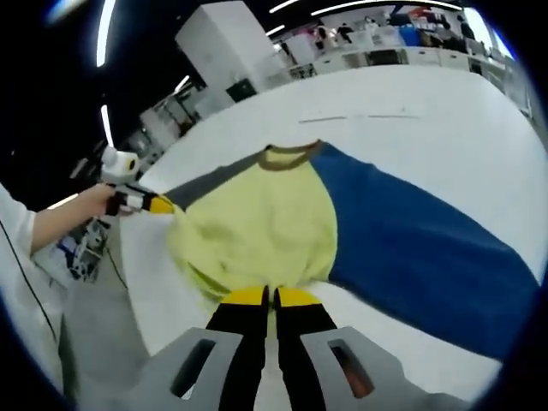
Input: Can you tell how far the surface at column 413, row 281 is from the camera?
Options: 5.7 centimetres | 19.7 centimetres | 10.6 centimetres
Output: 10.6 centimetres
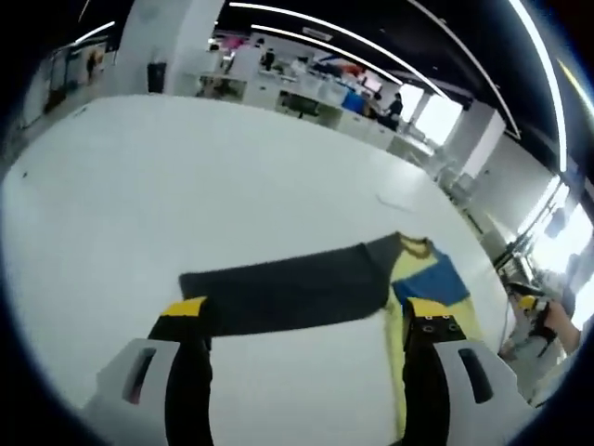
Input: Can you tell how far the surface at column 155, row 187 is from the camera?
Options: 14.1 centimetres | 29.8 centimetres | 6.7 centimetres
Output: 29.8 centimetres
